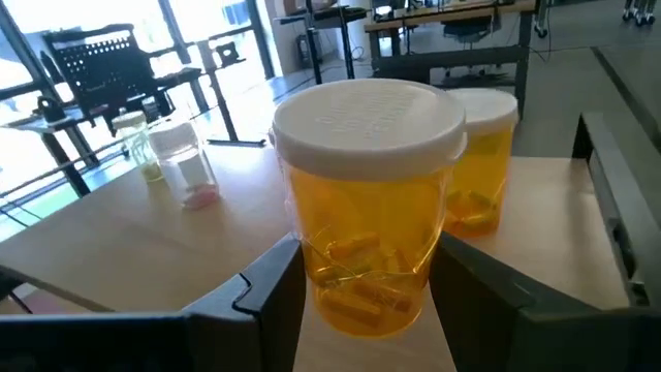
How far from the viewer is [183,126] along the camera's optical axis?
0.794ft

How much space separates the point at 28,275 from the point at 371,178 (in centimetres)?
26.4

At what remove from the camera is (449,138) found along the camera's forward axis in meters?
0.07

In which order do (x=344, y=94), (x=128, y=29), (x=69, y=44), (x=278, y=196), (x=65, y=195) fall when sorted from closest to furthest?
(x=344, y=94)
(x=278, y=196)
(x=69, y=44)
(x=128, y=29)
(x=65, y=195)

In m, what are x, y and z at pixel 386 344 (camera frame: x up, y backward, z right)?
(-0.063, -0.133, 0.020)

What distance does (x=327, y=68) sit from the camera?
4.65m

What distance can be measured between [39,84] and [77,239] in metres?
3.28

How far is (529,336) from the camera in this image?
2.20 inches

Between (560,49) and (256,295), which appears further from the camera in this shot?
(560,49)

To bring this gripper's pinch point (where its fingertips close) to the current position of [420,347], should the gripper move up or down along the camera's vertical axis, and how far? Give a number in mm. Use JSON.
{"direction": "down", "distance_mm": 44}

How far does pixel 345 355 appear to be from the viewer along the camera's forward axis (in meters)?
0.13

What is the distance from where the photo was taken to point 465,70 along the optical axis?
311.5cm

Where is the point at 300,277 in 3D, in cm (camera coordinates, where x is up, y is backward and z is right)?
(-2.4, -8.9, -1.0)

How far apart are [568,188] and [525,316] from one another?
17.7 centimetres

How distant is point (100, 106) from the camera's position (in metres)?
2.13

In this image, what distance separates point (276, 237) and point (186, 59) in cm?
394.3

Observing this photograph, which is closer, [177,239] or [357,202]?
[357,202]

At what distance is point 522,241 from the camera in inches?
6.58

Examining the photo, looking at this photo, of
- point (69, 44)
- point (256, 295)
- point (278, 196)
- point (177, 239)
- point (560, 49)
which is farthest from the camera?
point (560, 49)

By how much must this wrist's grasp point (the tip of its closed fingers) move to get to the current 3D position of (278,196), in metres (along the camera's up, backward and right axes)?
(0.011, -0.141, -0.055)

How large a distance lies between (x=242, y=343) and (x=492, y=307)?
0.05m

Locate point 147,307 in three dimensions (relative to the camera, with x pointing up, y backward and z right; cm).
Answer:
(-6.3, -17.3, -10.0)

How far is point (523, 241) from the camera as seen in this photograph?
0.17m

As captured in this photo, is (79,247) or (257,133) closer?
(79,247)

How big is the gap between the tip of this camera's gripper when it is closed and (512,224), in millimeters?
109

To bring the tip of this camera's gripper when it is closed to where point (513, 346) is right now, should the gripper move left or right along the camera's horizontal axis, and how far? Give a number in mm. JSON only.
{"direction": "right", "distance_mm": 21}

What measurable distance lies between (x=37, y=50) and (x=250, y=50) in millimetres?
2455
